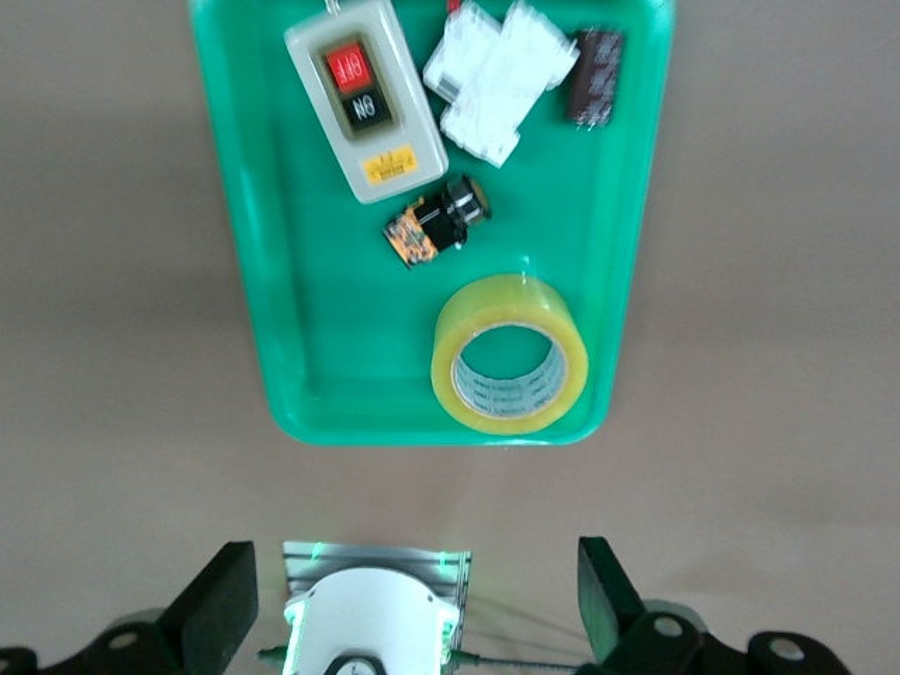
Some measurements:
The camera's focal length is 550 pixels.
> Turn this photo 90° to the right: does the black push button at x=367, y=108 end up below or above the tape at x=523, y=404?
above
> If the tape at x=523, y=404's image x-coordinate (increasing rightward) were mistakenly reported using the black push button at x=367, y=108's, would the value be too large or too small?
too small
